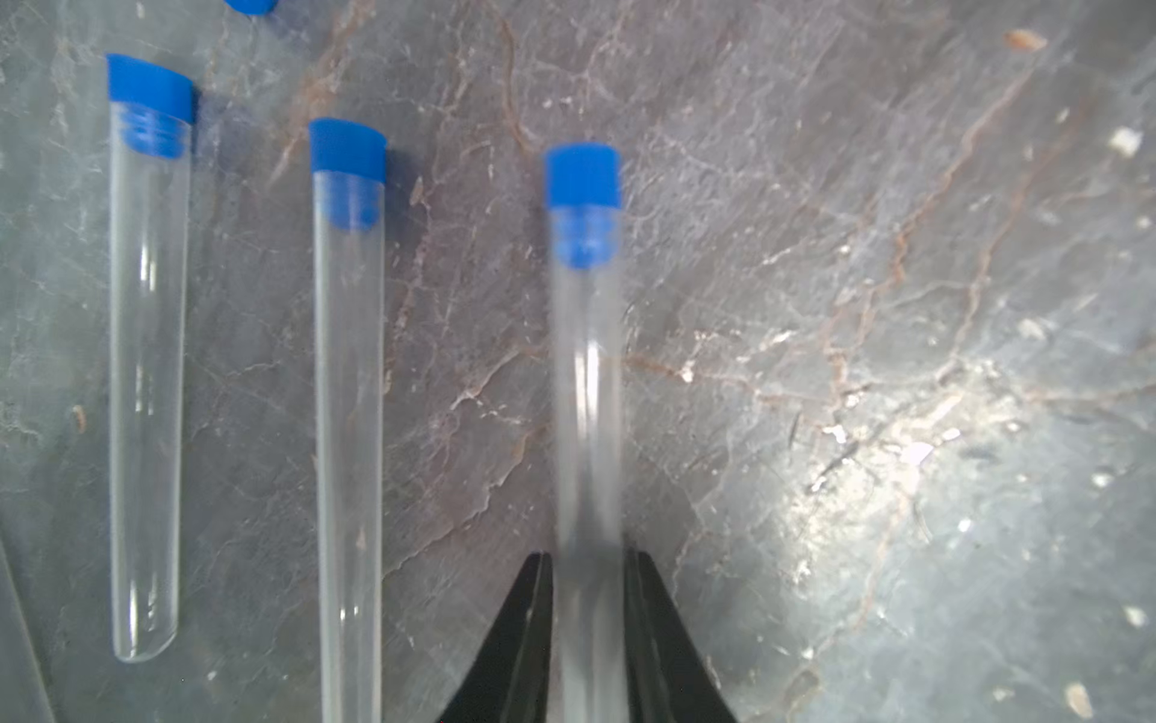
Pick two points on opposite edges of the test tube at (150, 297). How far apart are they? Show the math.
Physical span ≈ 16.6 cm
Edges: (150, 63), (152, 656)
Span in pixels = √((152 - 150)² + (656 - 63)²) = 593 px
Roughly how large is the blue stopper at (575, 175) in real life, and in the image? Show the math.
Physical span ≈ 1.6 cm
Edges: (546, 175), (617, 175)
Span in pixels = 617 - 546 = 71 px
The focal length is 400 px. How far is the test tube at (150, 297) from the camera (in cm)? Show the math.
Depth = focal length · physical span / span in pixels = 400 · 16.6 / 593 = 11.2 cm
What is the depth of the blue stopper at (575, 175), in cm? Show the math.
Depth = focal length · physical span / span in pixels = 400 · 1.6 / 71 = 9.0 cm
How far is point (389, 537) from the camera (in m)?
0.109
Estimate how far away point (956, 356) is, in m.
0.080
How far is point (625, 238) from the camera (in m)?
0.092
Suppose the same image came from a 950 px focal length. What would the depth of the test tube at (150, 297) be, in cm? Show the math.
Depth = focal length · physical span / span in pixels = 950 · 16.6 / 593 = 26.6 cm
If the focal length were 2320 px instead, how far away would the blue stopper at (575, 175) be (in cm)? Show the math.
Depth = focal length · physical span / span in pixels = 2320 · 1.6 / 71 = 52.3 cm
